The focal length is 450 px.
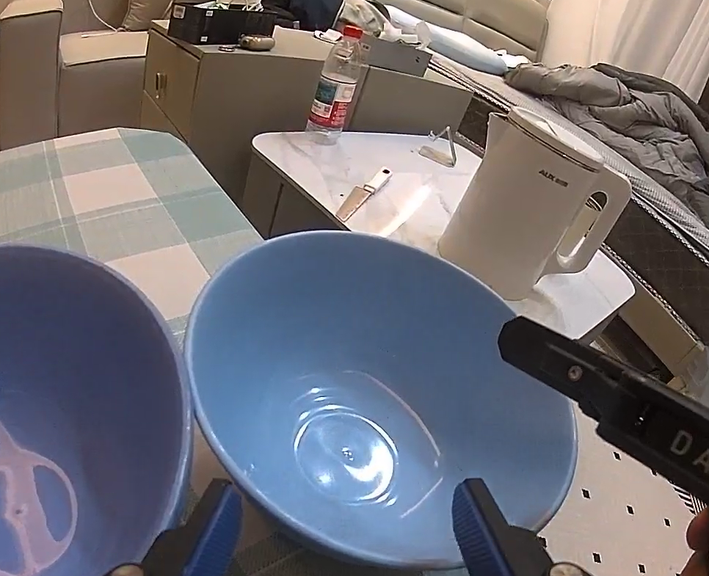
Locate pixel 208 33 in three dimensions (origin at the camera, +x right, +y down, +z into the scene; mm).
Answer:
(-256, -478, 700)

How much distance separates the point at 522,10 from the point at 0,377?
344.1 cm

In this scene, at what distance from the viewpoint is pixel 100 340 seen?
0.158 m

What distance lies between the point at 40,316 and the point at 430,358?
194mm

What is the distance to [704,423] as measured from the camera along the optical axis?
0.278 feet

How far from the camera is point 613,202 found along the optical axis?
519mm

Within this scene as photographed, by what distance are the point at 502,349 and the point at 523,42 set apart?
3.405 metres

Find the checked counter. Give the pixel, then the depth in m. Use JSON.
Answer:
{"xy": [73, 199], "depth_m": 0.335}

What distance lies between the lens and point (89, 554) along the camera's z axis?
0.134 m

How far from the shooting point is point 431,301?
240 millimetres

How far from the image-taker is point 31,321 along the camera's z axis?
156mm

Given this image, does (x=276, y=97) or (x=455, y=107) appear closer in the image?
(x=276, y=97)

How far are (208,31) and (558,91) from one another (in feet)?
5.701

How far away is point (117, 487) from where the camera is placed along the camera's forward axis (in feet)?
0.477

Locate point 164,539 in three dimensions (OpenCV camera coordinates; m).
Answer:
(-0.041, 0.052, 0.079)

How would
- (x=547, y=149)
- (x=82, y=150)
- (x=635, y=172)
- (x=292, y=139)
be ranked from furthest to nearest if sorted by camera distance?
(x=635, y=172) > (x=292, y=139) > (x=547, y=149) > (x=82, y=150)

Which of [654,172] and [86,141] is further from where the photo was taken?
[654,172]

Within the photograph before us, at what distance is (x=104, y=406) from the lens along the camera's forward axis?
15.8 centimetres
